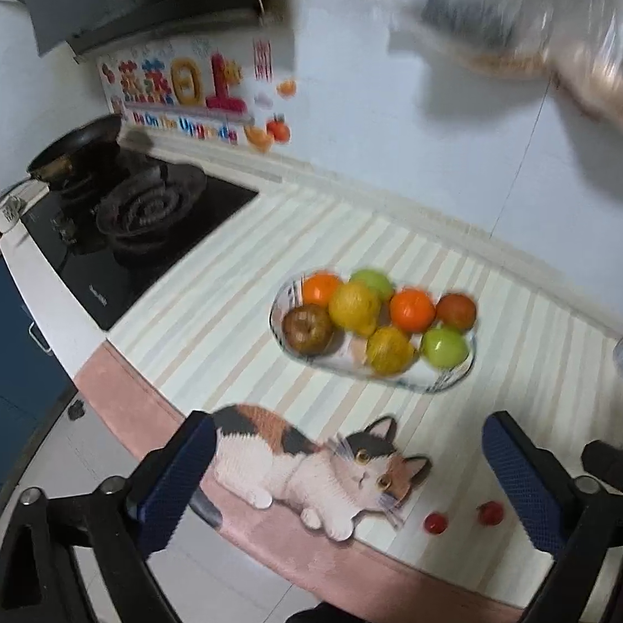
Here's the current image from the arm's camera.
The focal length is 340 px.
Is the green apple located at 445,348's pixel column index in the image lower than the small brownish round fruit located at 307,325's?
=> No.
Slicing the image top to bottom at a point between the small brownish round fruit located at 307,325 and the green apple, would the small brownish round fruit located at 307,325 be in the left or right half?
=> Left.
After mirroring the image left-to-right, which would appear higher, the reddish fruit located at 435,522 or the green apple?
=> The green apple.
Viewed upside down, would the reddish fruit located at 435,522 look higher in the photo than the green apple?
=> Yes.
